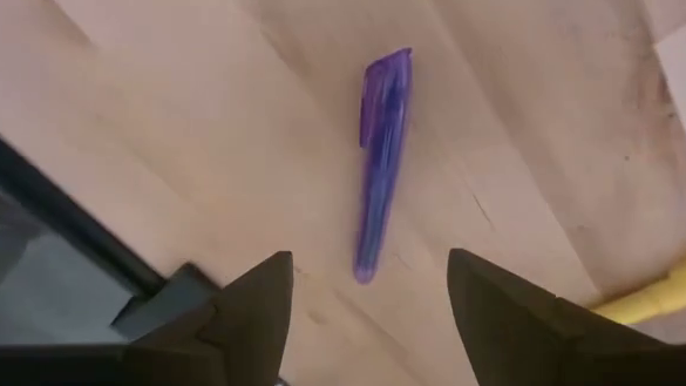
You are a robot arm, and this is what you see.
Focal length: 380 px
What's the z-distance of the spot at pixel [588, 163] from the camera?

about 5.1 inches

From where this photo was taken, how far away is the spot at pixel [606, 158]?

about 5.1 inches

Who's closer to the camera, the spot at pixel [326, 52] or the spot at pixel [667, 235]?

the spot at pixel [326, 52]

